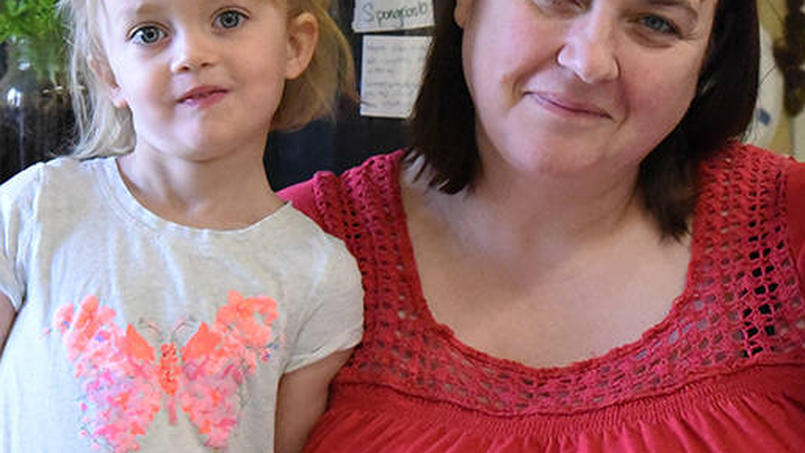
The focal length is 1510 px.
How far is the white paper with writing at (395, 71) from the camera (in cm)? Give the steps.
Endpoints: (395, 35), (395, 118)
Actual size ≈ 8.8 cm
Apparent size = 118 - 35 = 83 px
Depth = focal length · actual size / apparent size = 1510 · 8.8 / 83 = 160.1 cm
